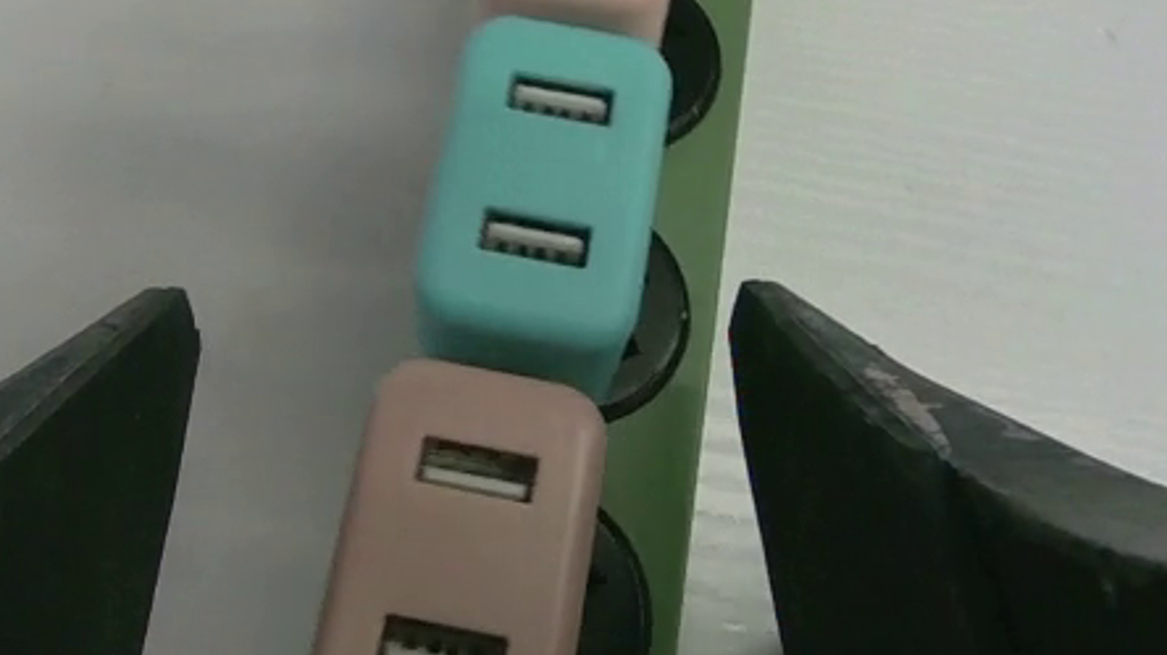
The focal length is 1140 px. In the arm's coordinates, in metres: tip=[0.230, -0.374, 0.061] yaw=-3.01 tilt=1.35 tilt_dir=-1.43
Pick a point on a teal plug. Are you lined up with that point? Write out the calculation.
Teal plug: at (548, 174)
Where the gripper would land, going straight down: (463, 308)
Gap right in the image ~ 0.010 m
Gap up in the image ~ 0.007 m
Image right, in the arm's axes = (cos(yaw), sin(yaw)) = (cos(-3.01), sin(-3.01)) = (-0.991, -0.131)
Image up, in the arm's axes = (-sin(yaw), cos(yaw)) = (0.131, -0.991)
Move = gap right * image right + gap up * image up = 0.010 * (-0.991, -0.131) + 0.007 * (0.131, -0.991) = (-0.009, -0.008) m
New position = tip + move = (0.230, -0.374) + (-0.009, -0.008) = (0.221, -0.382) m
Distance to move = sqrt((-0.009)**2 + (-0.008)**2) = 0.012 m
Lined up (within 0.02 m)? 0.012 < 0.02, so yes
